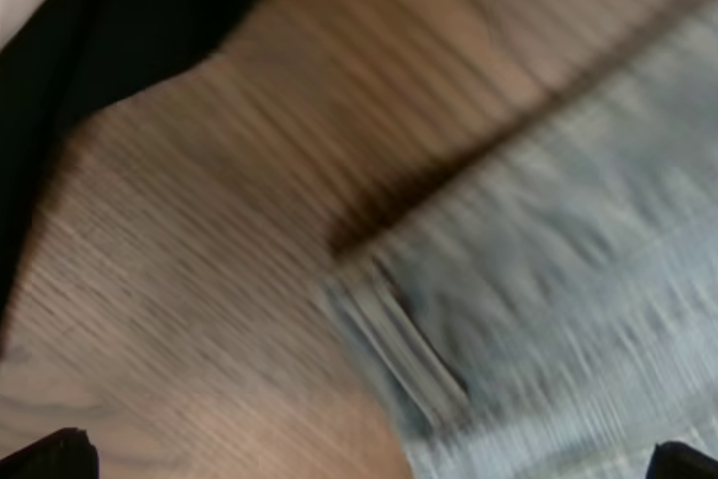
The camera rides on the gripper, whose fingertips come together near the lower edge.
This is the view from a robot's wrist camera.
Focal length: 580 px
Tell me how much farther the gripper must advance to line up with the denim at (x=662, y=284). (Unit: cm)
About 7.6 centimetres along the axis.

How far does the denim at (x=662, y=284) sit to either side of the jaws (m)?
About 0.084 metres right.

